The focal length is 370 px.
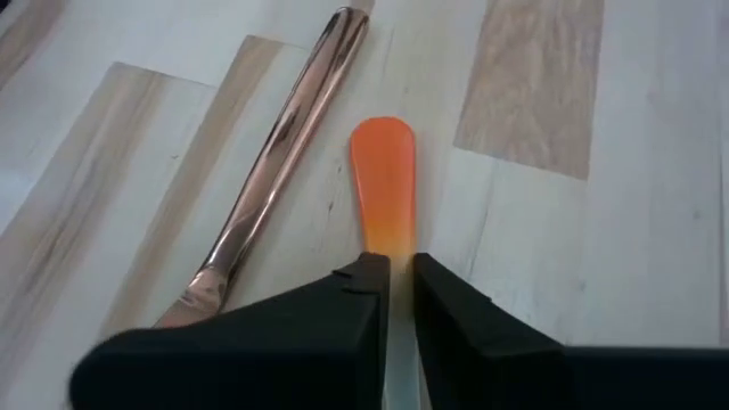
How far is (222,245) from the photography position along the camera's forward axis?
9.6 cm

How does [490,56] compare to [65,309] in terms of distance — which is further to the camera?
[490,56]

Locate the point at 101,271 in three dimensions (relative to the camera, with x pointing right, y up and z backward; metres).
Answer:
(-0.068, -0.017, -0.095)

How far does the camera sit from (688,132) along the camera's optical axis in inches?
4.20

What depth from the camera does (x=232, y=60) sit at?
11.3cm

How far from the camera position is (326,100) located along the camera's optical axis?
10.7 cm

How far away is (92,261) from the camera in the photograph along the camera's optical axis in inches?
3.76

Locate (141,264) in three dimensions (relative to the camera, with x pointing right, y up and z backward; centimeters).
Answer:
(-5.8, -1.5, -9.5)

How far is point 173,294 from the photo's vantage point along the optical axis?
93 millimetres

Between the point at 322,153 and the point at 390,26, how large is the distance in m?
0.048

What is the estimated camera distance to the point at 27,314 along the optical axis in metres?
0.092

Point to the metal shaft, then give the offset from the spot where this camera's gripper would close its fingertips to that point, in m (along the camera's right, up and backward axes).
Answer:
[285,149], offset (-0.033, 0.035, 0.006)

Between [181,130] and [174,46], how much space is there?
3.0 centimetres

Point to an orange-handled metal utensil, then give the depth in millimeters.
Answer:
(383, 171), 101 millimeters

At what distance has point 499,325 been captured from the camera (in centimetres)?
6.4

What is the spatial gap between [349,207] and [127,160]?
64 mm

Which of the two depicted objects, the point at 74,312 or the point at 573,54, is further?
the point at 573,54

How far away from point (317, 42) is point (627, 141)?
9.6 centimetres
